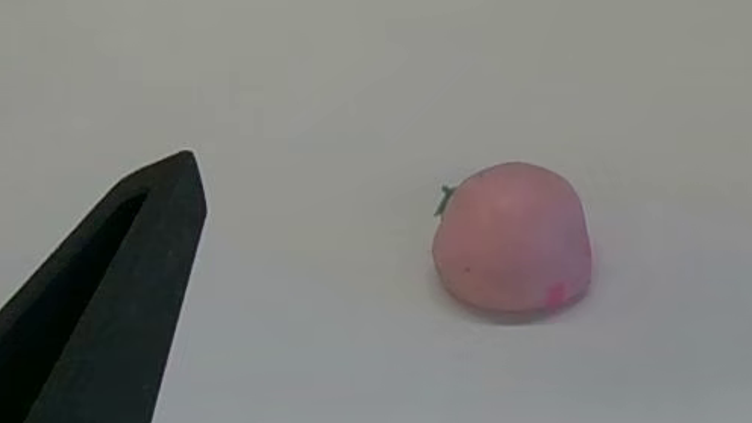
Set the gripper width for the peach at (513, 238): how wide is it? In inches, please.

roughly 2.3 inches

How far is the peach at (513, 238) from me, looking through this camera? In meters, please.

I'd say 0.340 meters.

